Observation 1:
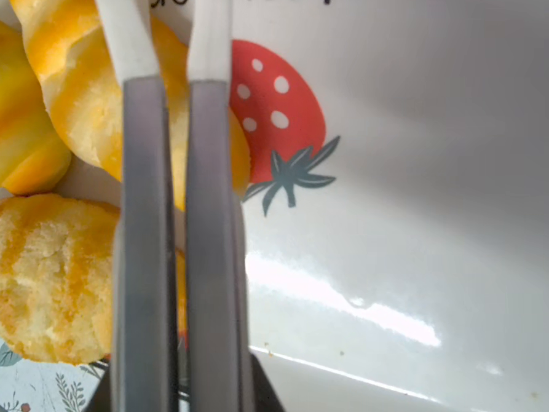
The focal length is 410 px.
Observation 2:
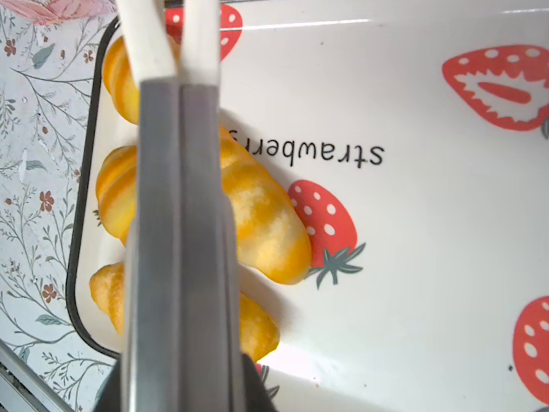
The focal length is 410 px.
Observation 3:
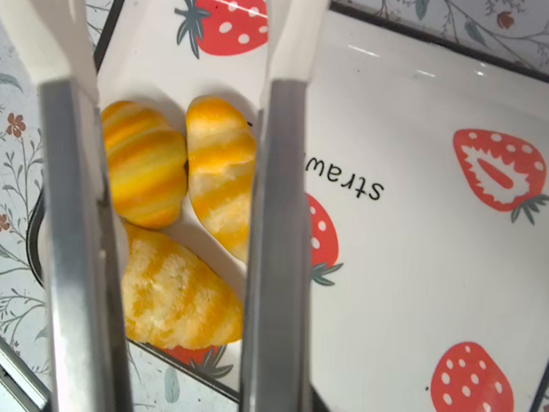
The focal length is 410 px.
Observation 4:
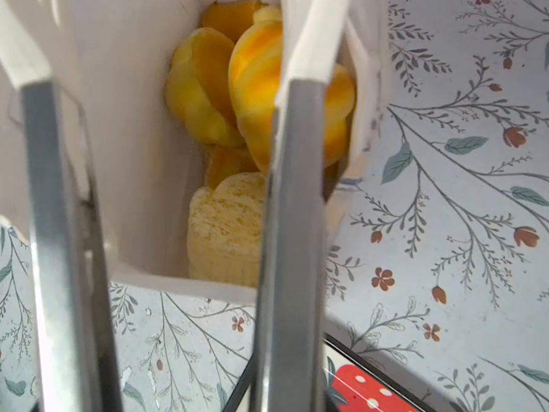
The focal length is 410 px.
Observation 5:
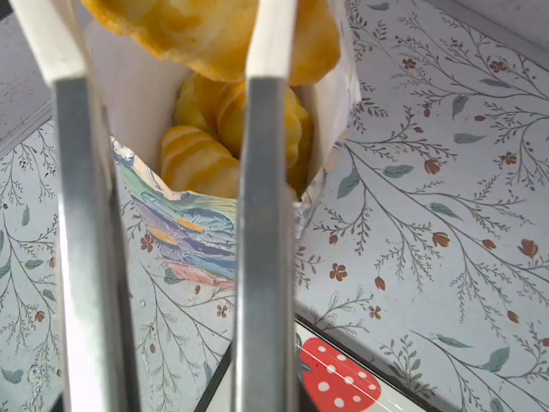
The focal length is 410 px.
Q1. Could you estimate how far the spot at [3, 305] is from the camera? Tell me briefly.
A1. 0.444 m, roughly.

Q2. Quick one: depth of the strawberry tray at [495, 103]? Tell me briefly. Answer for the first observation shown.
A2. 0.144 m, roughly.

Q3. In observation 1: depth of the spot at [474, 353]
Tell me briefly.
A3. Estimated at 0.166 m.

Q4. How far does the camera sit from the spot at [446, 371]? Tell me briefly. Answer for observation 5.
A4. It's about 0.431 m away.

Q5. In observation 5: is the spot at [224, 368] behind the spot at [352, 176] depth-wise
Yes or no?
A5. no

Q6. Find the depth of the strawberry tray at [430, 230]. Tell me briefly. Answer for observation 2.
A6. About 0.275 m.

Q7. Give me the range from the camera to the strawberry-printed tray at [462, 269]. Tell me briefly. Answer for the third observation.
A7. Around 0.316 m.

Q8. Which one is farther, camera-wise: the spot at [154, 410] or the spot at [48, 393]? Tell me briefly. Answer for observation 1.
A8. The spot at [48, 393], I'd say.

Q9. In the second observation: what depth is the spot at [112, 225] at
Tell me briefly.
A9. Approximately 0.281 m.

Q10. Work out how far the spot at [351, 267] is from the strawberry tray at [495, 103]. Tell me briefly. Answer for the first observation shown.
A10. About 0.070 m.

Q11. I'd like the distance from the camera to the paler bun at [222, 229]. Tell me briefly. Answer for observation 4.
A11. Maybe 0.230 m.

